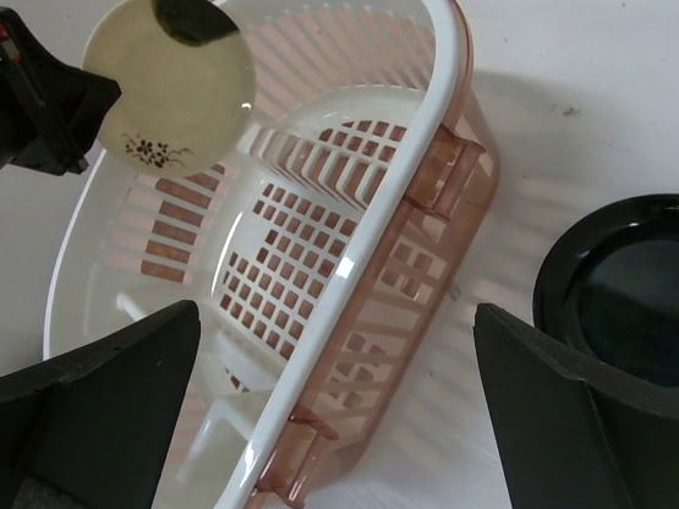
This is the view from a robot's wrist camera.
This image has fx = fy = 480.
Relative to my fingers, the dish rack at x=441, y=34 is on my right.
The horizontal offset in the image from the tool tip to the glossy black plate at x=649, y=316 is 7.7 inches right.
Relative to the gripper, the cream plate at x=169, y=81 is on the left.
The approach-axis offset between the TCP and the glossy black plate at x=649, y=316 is 3.4 inches.
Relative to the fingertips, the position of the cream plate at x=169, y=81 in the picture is higher.
